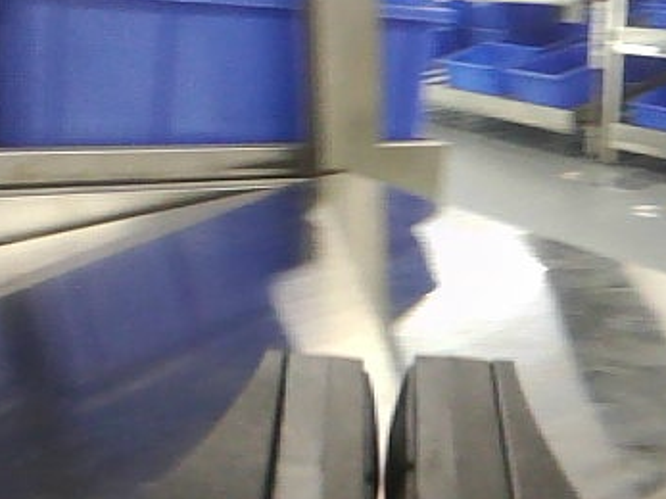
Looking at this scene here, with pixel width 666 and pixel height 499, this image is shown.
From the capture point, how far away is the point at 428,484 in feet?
0.298

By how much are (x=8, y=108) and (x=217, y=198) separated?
18.7 cm

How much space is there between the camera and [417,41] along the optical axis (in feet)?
3.113

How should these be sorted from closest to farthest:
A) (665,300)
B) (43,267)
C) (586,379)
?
(586,379) < (665,300) < (43,267)

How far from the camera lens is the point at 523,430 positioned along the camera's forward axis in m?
0.103

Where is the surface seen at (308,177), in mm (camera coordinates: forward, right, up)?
(876, -23, 67)

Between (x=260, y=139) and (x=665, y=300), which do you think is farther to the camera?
(x=260, y=139)

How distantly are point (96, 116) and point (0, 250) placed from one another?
159mm

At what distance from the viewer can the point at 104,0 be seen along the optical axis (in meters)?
0.783

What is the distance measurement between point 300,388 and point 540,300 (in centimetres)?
47.2

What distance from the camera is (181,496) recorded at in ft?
0.289

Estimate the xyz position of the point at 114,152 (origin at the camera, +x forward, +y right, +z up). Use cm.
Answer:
(78.4, -18.0, 8.0)

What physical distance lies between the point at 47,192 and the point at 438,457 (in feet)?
2.300

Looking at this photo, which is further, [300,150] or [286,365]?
[300,150]

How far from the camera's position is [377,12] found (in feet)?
2.747

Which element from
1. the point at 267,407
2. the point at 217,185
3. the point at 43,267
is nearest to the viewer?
the point at 267,407

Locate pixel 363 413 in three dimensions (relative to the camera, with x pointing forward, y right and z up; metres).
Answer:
(0.105, 0.003, -0.018)

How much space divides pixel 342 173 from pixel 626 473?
0.525 metres

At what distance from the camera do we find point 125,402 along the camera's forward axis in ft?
1.493

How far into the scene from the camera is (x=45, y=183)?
30.03 inches

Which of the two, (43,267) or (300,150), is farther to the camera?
(300,150)

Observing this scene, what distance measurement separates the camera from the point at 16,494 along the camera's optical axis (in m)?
0.384
